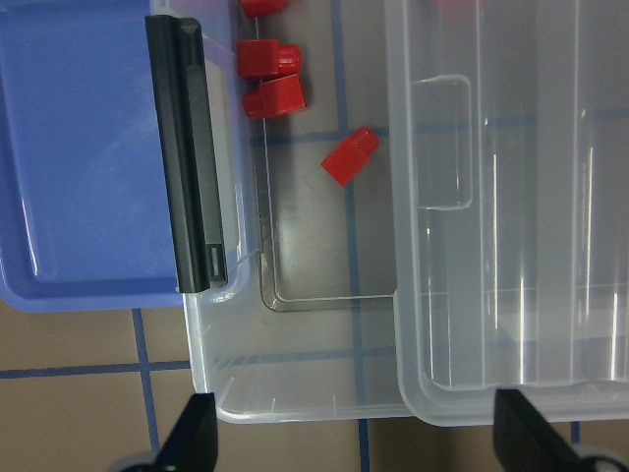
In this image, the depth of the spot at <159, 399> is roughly 0.52m.
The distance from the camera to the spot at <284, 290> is 0.49m.
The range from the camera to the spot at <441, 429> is 0.52m.
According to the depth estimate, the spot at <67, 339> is 0.51m from the camera.
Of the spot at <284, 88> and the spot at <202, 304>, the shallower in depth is the spot at <202, 304>.
